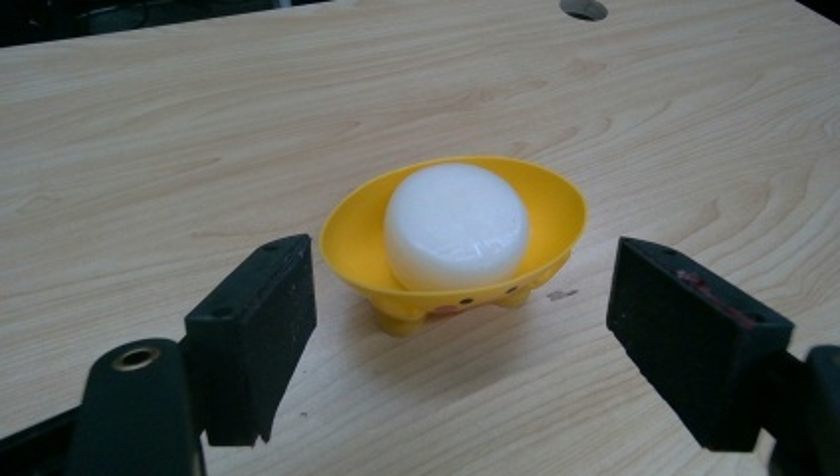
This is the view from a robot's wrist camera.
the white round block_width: 2.5 inches
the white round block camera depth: 7.3 inches
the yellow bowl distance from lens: 8.6 inches
